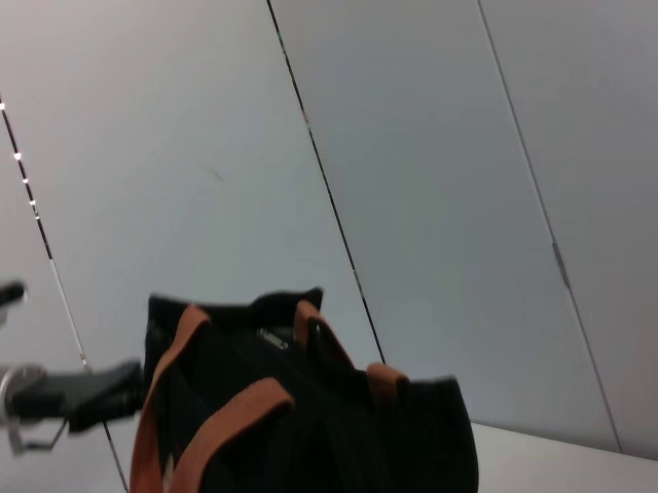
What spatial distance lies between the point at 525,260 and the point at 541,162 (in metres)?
0.103

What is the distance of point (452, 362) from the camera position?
2.541ft

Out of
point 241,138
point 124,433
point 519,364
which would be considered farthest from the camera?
point 241,138

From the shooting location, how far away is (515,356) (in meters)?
0.676

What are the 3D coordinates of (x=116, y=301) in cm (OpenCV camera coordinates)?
(-27.5, 6.7, 78.5)

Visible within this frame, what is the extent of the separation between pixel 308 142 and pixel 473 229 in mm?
335

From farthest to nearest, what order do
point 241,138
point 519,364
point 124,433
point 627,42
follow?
point 241,138
point 124,433
point 519,364
point 627,42

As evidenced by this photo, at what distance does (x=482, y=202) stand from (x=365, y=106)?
22.2 centimetres

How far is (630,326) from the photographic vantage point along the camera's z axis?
1.785 feet

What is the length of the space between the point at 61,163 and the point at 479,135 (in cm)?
50.6

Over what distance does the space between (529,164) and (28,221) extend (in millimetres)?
578

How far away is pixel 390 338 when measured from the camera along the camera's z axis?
2.916ft

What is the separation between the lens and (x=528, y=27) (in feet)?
1.823

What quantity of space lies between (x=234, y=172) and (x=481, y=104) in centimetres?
37.7

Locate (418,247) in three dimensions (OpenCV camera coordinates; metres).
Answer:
(0.103, -0.001, 0.769)

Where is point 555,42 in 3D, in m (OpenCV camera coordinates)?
(0.188, -0.176, 0.537)

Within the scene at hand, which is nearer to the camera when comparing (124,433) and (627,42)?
(627,42)

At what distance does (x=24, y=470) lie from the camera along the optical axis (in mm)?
728

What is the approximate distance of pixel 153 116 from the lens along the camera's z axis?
32.74 inches

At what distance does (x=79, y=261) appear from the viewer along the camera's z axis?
2.534 ft

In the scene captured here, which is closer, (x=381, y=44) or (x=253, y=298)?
(x=381, y=44)

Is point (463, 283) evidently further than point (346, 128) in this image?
No

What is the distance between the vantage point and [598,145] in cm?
52.6
